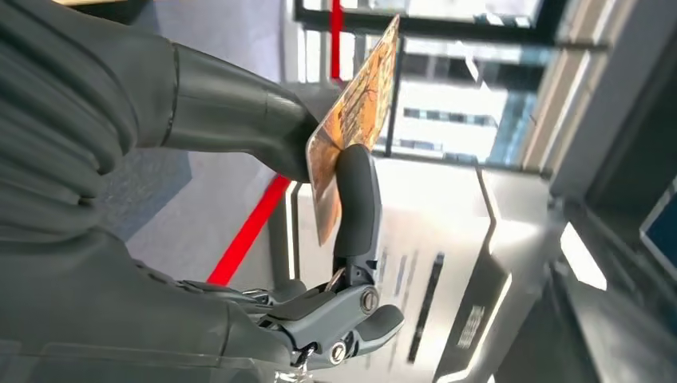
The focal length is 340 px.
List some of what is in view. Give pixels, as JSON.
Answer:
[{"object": "card", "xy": [352, 128]}]

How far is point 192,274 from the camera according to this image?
2.102 m
